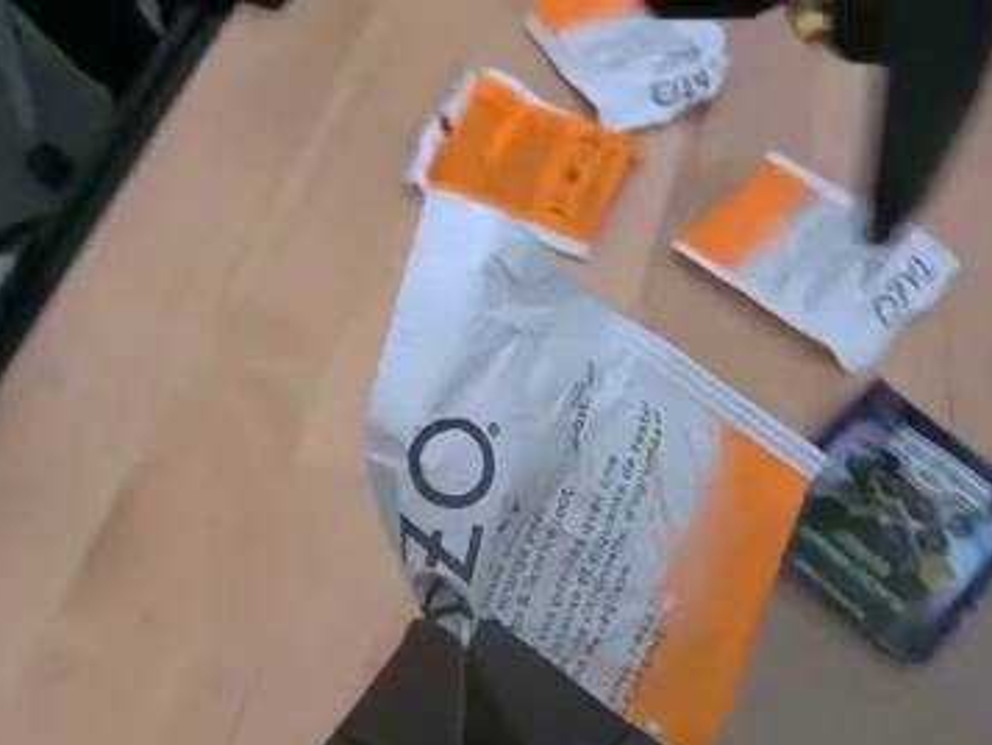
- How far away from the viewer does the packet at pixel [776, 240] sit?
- Somewhere near 12.7 in.
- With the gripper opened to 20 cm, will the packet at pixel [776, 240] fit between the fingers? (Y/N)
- Y
